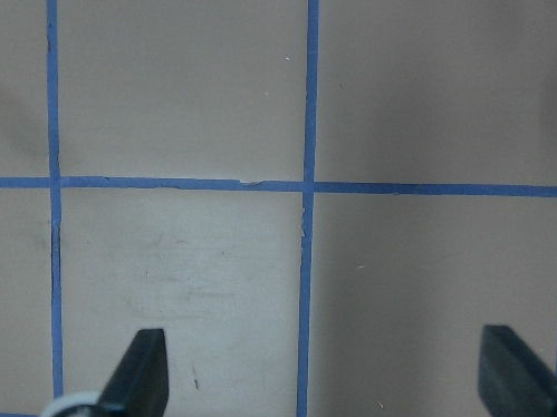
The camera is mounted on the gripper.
Estimate the true distance between the spot at pixel (22, 46) and the spot at pixel (13, 370). (Unit: millimetres)
311 millimeters
Estimate the true distance between the spot at pixel (434, 358) and the spot at pixel (145, 280). (Unit: millimetres)
280 millimeters
Estimate the true distance between the spot at pixel (116, 90) and the spot at pixel (0, 153). (Unit: millimetres)
127 millimeters
Estimate the distance between the camera and the spot at pixel (0, 153). (Unit: millimetres)
494 millimeters
Distance of the spot at pixel (116, 90) from the lens (millimetres)?
482 millimeters
I want to know how far the spot at pixel (145, 280) is from the camera. (Unit: millimetres)
495 millimeters
